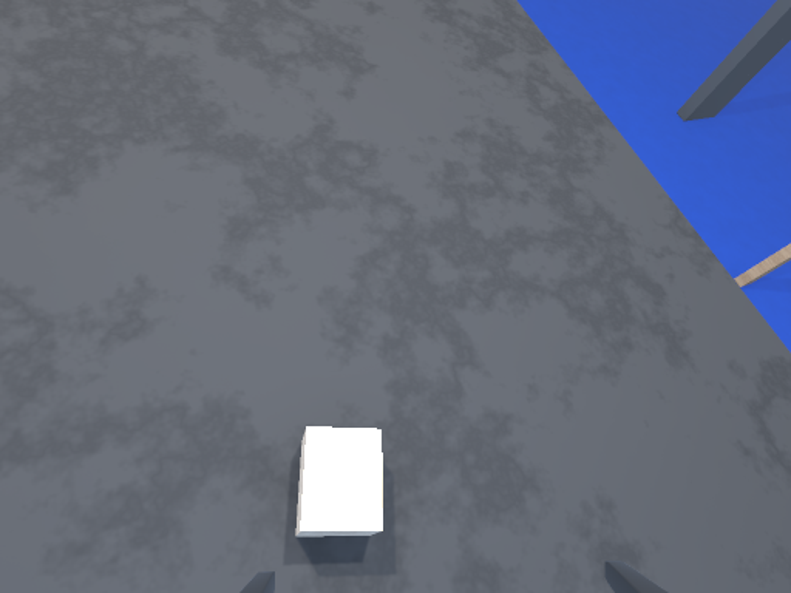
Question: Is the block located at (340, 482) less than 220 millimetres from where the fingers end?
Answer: Yep

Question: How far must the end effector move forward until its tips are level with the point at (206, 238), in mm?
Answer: 160 millimetres

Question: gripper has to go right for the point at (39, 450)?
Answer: Nope

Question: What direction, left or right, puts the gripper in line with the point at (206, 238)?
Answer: Left

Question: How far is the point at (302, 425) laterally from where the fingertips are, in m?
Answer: 0.056 metres to the left

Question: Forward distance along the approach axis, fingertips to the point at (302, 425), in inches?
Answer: 4.9 inches

